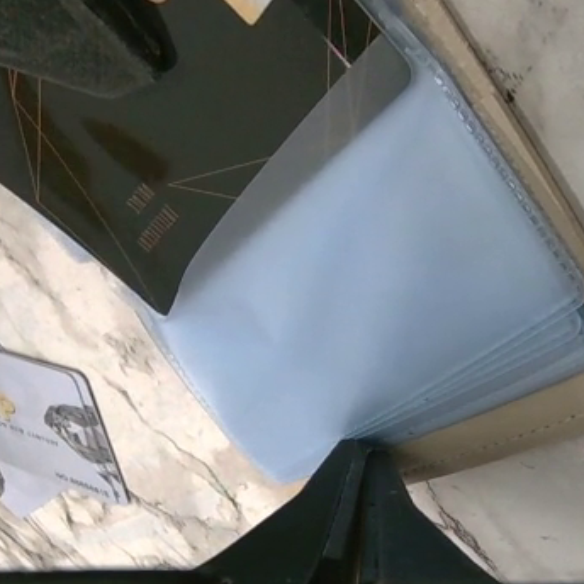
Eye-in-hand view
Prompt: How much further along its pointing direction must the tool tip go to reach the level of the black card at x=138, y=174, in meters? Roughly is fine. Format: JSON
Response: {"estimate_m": 0.03}

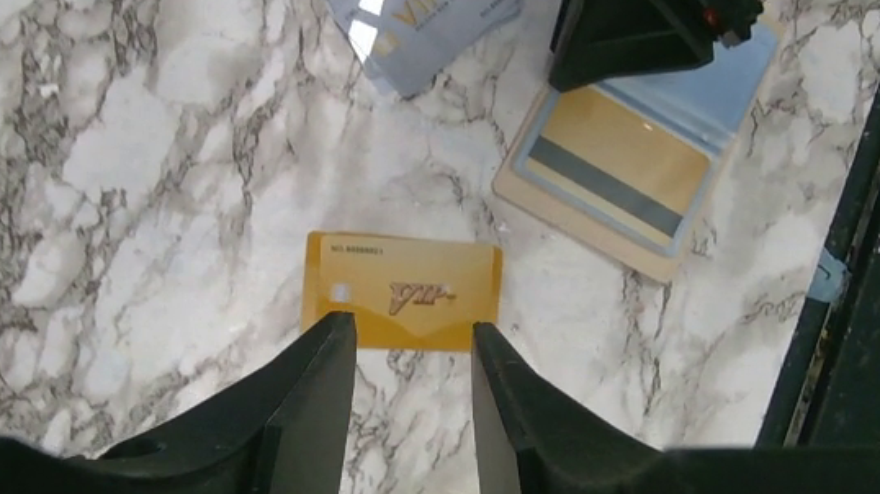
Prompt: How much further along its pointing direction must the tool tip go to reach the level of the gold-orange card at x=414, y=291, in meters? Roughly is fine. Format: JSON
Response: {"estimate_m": 0.11}

